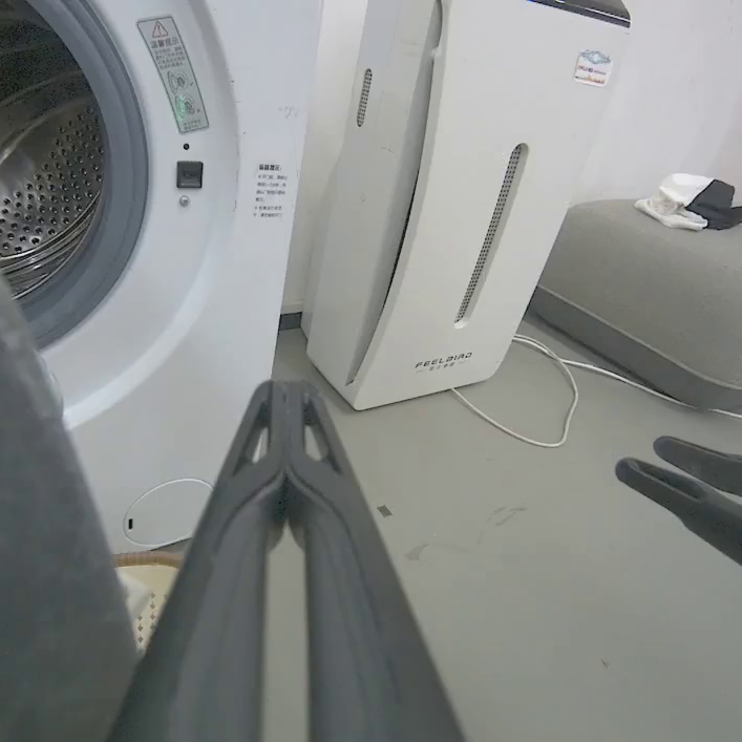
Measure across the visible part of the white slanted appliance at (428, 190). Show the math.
Real size ≈ 39.6 cm
Endpoints: (335, 170), (561, 220)
Size in pixels = √((561 - 335)² + (220 - 170)²) = 231 px
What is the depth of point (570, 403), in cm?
108.2
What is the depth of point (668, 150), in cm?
136.4
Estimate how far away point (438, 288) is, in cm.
85.0
